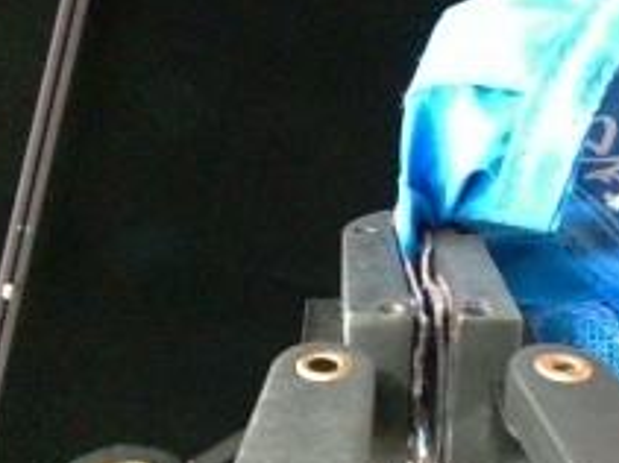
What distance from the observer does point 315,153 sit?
4.168ft

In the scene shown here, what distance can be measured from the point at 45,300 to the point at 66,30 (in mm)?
472

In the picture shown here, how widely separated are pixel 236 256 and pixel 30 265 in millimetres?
367

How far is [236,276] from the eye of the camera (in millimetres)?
1286

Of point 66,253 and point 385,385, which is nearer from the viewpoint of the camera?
point 385,385

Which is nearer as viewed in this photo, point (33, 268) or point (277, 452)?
point (277, 452)

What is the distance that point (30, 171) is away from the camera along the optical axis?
109.8 centimetres

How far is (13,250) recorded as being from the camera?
111.4cm

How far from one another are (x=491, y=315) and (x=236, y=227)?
1193mm

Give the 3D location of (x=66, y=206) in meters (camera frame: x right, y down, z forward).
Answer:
(-0.425, -0.044, 1.147)

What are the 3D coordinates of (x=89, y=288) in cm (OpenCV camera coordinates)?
(-40.0, 10.5, 119.5)

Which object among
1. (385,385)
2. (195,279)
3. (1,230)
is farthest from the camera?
(195,279)

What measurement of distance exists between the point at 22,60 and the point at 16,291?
390 mm

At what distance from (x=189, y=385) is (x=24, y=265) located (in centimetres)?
40.0

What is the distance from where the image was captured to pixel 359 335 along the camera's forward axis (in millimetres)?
82

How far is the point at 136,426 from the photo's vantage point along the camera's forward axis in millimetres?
1296

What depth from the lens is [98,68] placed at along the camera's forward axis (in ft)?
3.646

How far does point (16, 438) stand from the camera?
1.216 meters

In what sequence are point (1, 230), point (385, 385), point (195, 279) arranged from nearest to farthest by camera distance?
point (385, 385), point (1, 230), point (195, 279)

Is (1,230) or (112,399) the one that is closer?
(1,230)

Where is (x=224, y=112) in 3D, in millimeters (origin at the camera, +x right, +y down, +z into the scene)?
(-156, -221, 1197)

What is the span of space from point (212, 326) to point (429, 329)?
124.2 cm

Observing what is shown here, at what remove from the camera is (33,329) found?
1178 mm
